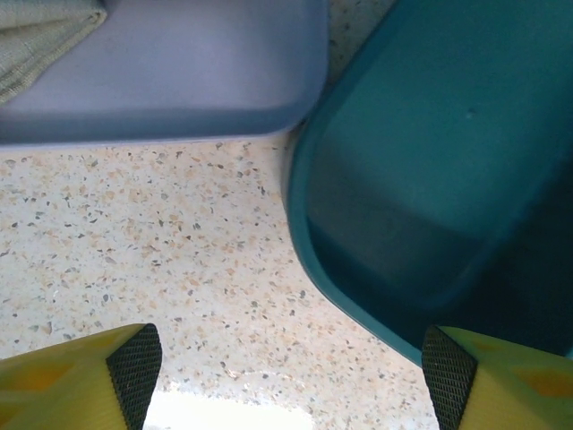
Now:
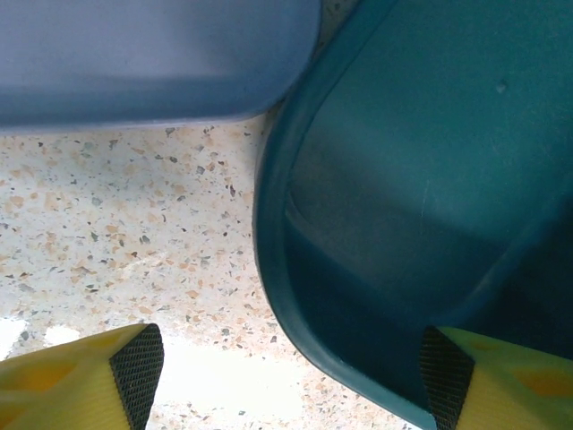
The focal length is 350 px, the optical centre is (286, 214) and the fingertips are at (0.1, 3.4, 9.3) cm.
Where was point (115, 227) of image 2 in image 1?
[176, 216]
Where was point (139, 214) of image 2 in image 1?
[194, 207]
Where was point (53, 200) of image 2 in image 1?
[134, 194]
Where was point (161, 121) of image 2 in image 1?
[215, 137]
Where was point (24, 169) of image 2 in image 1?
[117, 172]
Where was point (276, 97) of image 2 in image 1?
[297, 121]
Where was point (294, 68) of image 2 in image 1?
[310, 100]
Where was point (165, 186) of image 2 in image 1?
[213, 186]
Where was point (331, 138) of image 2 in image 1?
[337, 151]
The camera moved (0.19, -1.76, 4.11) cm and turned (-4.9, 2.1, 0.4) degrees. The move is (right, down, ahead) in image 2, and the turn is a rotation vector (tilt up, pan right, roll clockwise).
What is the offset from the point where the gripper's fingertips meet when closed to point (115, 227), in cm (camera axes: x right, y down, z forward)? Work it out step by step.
Same point in image 1: (176, 216)
Lens distortion: small
With the camera's turn undone = (176, 216) rotated by (4.9, -2.1, -0.4) degrees = (161, 187)
Parallax in x = 161 - 115 = 46 px
Pixels from centre = 161 - 286 = -125 px
Depth = (focal length × move right - pixels from centre × move ahead) / parallax = (350 × 0.19 - (-125) × 4.11) / 46 = (66.5 - (-513.75)) / 46 = 580.25 / 46 = 12.6 cm
Right of the camera = (x - centre x) × depth / focal length = (115 - 286) × 12.6 / 350 = -6.2 cm
Down from the camera = (y - centre y) × depth / focal length = (227 - 214) × 12.6 / 350 = 0.5 cm
From the fingertips = (right, down, depth) - fingertips = (-6.2, 0.5, 12.6) - (0.1, 3.4, 9.3) = (-6.3, -2.9, 3.3) cm
Would the fingertips close on that exact spot? no
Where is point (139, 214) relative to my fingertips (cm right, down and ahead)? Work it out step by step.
Same point in image 1: (194, 207)
Lens distortion: small
With the camera's turn undone = (194, 207) rotated by (4.9, -2.1, -0.4) degrees = (179, 177)
Parallax in x = 179 - 139 = 40 px
Pixels from centre = 179 - 286 = -107 px
Depth = (focal length × move right - pixels from centre × move ahead) / parallax = (350 × 0.19 - (-107) × 4.11) / 40 = (66.5 - (-439.77)) / 40 = 506.27 / 40 = 12.7 cm
Right of the camera = (x - centre x) × depth / focal length = (139 - 286) × 12.7 / 350 = -5.3 cm
Down from the camera = (y - centre y) × depth / focal length = (214 - 214) × 12.7 / 350 = 0.0 cm
From the fingertips = (right, down, depth) - fingertips = (-5.3, 0.0, 12.7) - (0.1, 3.4, 9.3) = (-5.4, -3.4, 3.4) cm
Would the fingertips close on that exact spot? no
